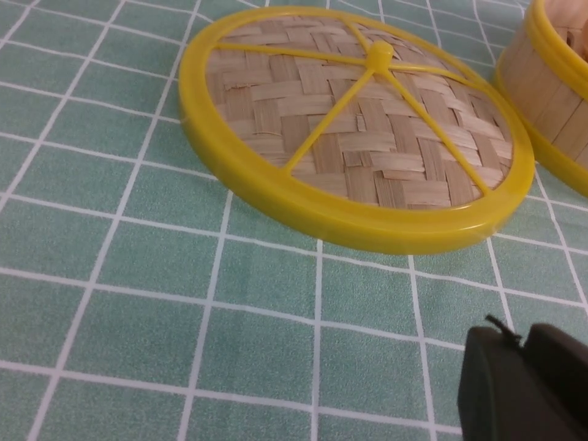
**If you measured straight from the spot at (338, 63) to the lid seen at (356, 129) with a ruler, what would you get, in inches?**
Roughly 2.2 in in a straight line.

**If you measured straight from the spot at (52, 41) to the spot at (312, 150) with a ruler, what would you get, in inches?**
Roughly 6.6 in in a straight line.

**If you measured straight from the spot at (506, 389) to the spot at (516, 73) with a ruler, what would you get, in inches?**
Roughly 13.0 in in a straight line.

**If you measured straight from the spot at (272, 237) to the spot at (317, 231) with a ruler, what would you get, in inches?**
Roughly 0.9 in in a straight line.

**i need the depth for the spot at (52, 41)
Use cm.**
Looks like 32.2 cm.

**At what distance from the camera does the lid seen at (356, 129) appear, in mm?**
Close to 288 mm.

